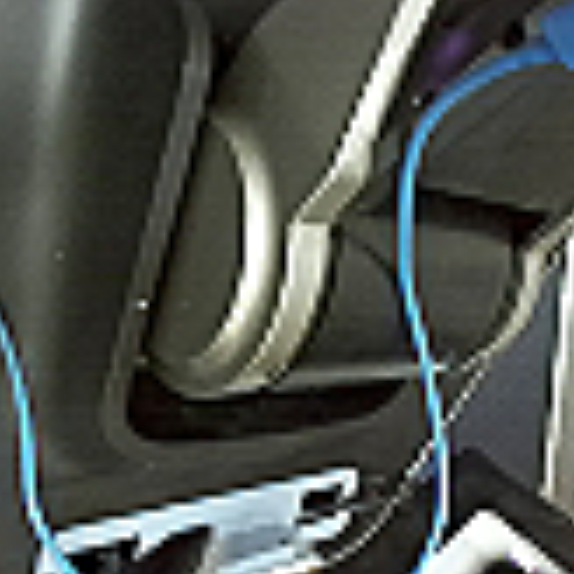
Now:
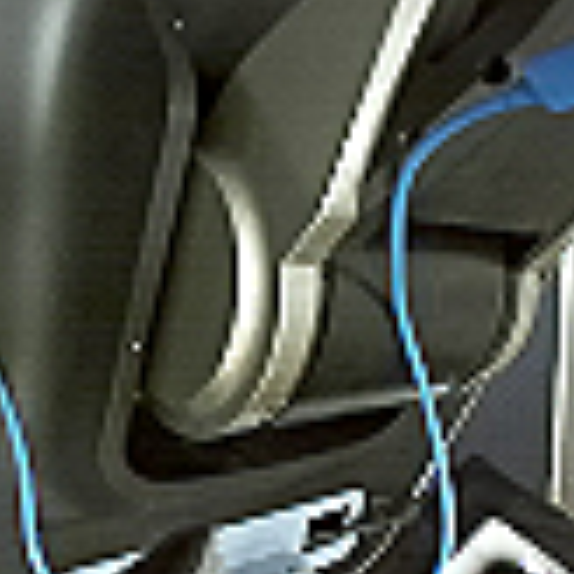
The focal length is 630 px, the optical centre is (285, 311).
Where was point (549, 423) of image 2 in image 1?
[545, 422]
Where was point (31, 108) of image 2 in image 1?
[48, 61]
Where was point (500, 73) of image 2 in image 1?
[515, 38]
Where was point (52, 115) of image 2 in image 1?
[69, 68]
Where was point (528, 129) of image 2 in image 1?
[542, 98]
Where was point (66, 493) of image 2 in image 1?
[66, 449]
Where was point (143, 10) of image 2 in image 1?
out of view
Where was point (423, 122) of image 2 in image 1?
[437, 85]
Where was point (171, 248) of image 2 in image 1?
[180, 206]
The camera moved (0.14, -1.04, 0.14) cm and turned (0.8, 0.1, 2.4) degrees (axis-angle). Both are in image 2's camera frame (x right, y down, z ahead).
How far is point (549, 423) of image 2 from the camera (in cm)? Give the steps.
Same point in image 1: (545, 422)
Lens distortion: small
Without the rotation = (545, 422) rotated by (-0.8, -0.1, -2.4) degrees = (549, 420)
Disparity in y = 420 - 423 = -3 px, too small to triangulate
Estimated depth ≈ 149.0 cm
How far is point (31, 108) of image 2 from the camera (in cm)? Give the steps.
Same point in image 1: (48, 61)
Lens distortion: small
Without the rotation = (48, 61) rotated by (-0.8, -0.1, -2.4) degrees = (38, 81)
Disparity in y = 81 - 108 = -27 px
Pixels from centre = 81 - 311 = -230 px
Depth = (focal length * move down - pixels from centre * move ahead) / disparity = (630 * (-1.04) - (-230) * 0.14) / (-27) = (-655.2 - (-32.2)) / (-27) = -623 / (-27) = 23.1 cm
